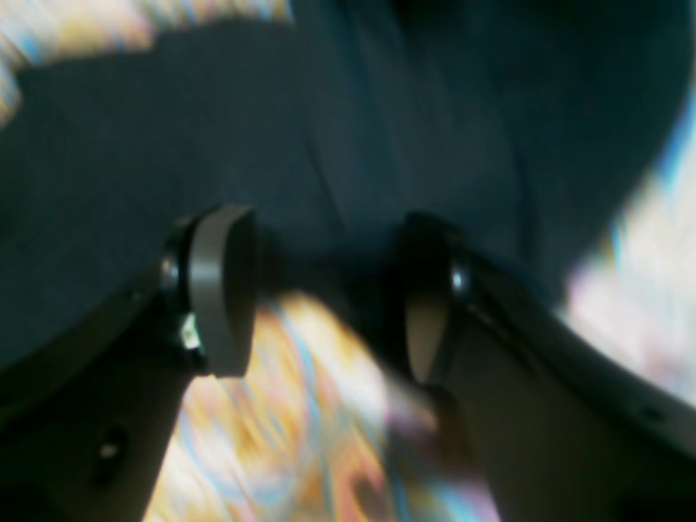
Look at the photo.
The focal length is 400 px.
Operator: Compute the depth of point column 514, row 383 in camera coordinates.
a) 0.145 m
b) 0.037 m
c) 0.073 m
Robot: c) 0.073 m
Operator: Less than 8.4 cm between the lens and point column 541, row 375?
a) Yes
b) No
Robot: a) Yes
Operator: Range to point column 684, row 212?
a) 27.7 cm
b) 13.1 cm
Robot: b) 13.1 cm
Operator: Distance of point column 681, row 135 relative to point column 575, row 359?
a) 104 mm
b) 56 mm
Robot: a) 104 mm
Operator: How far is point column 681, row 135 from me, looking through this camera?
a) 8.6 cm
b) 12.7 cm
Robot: b) 12.7 cm
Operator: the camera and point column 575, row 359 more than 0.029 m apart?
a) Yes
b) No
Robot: a) Yes
